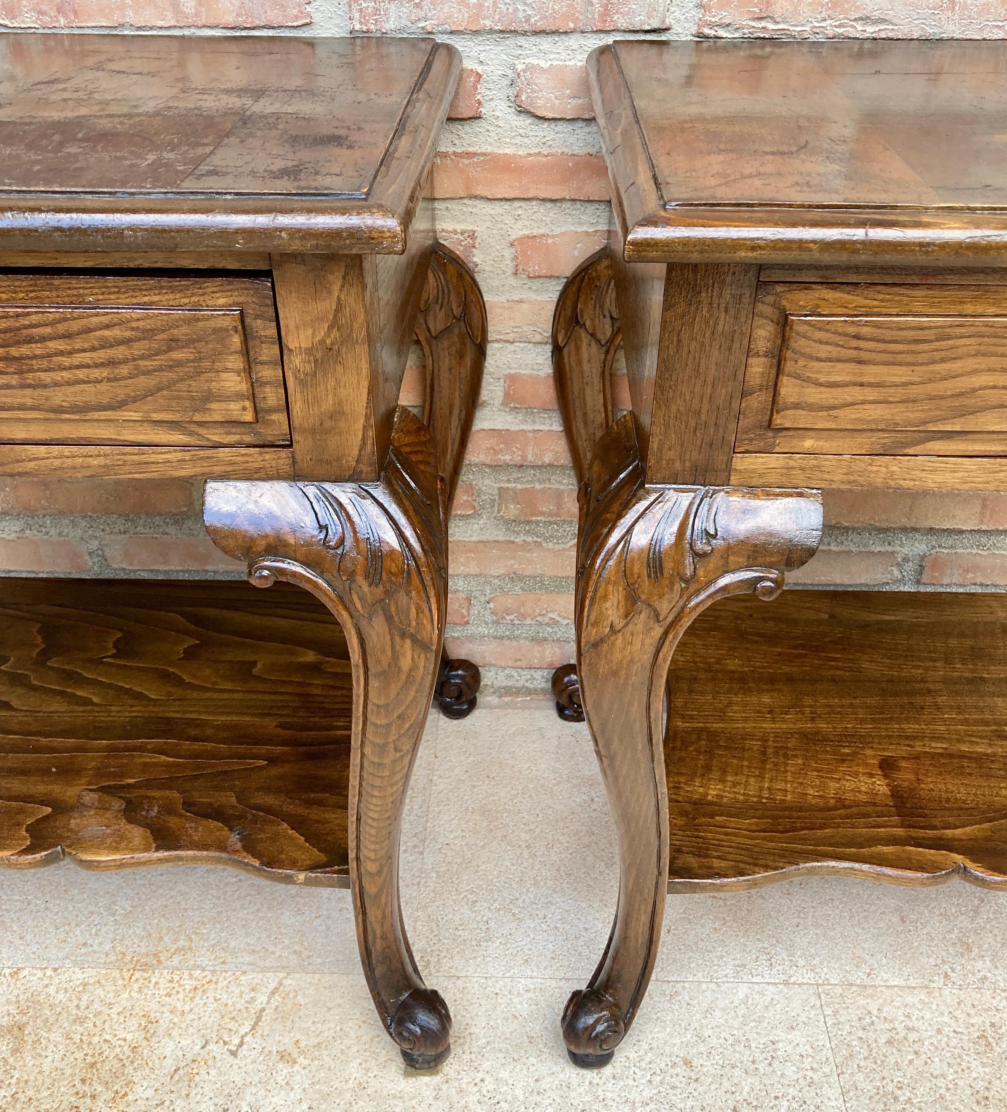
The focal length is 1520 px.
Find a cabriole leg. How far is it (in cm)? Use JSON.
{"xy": [634, 660], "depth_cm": 141.5}
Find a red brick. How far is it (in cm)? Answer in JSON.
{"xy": [520, 175], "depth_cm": 177.2}
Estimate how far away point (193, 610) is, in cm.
197.0
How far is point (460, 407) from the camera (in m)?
1.854
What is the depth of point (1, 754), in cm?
174.4
